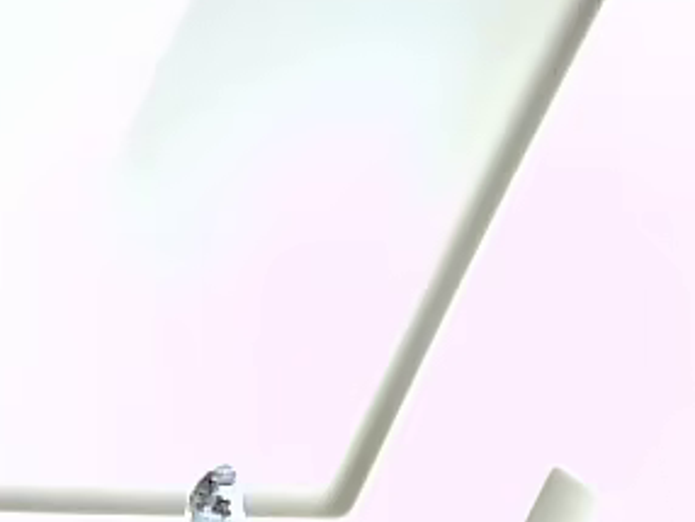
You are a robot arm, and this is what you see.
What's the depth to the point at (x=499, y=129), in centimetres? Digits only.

25.0

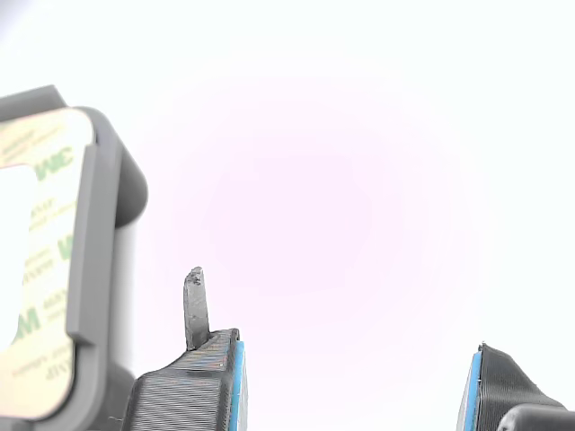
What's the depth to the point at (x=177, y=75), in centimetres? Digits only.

37.0

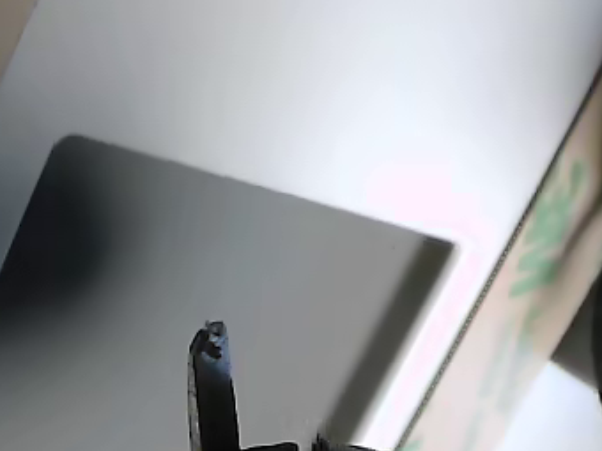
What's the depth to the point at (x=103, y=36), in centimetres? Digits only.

11.5

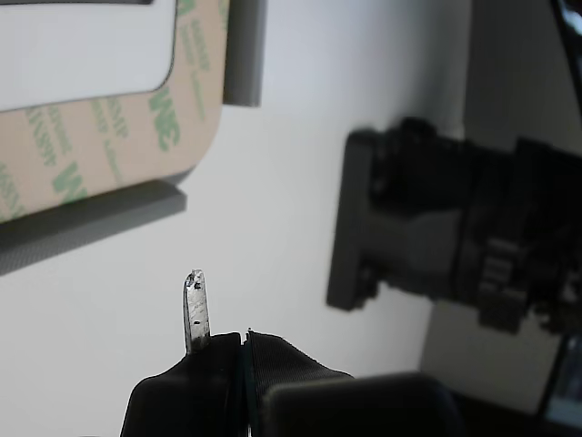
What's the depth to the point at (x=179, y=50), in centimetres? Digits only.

21.7

